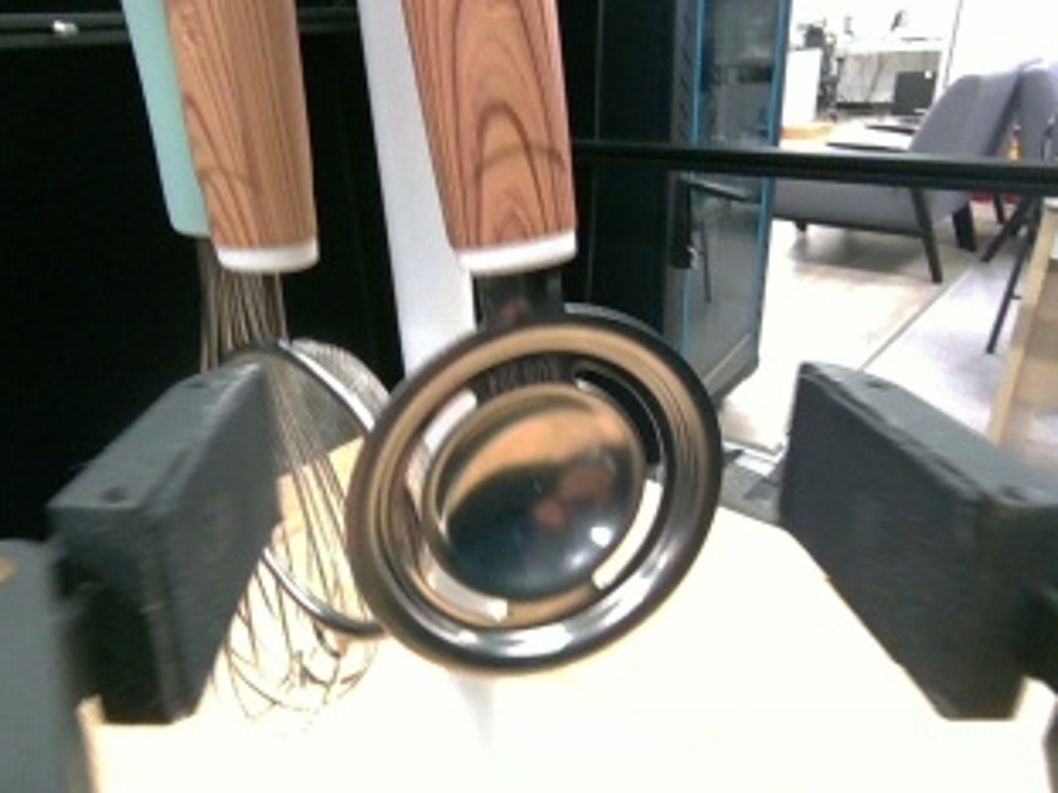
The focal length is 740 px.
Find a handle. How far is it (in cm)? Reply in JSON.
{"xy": [233, 11], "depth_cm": 11.1}
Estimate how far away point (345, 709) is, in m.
0.405
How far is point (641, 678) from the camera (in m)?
0.410
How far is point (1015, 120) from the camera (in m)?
2.873
